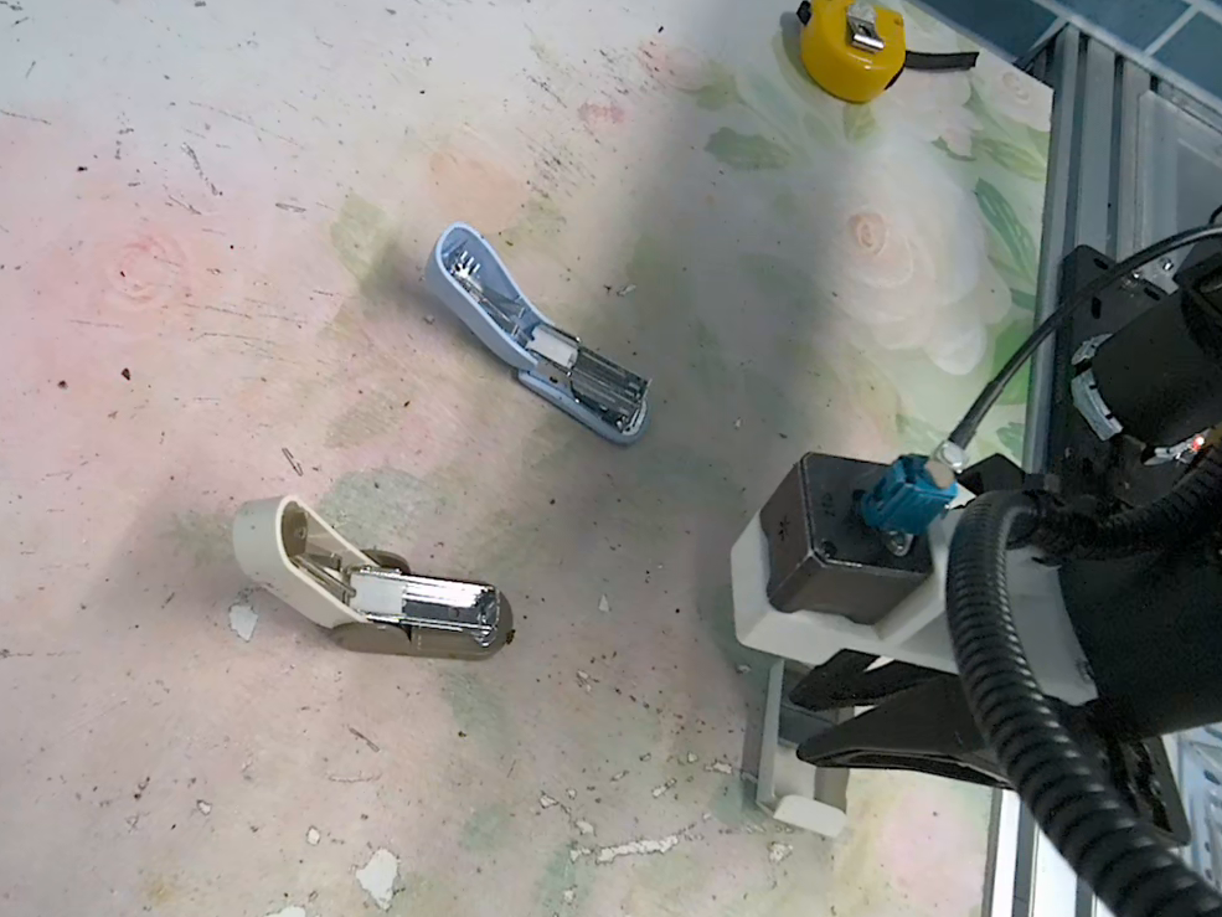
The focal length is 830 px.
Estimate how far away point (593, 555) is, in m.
0.339
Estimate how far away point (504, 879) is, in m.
0.286
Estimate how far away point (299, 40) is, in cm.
39.3
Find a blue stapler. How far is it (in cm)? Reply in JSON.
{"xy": [468, 278], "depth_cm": 33.4}
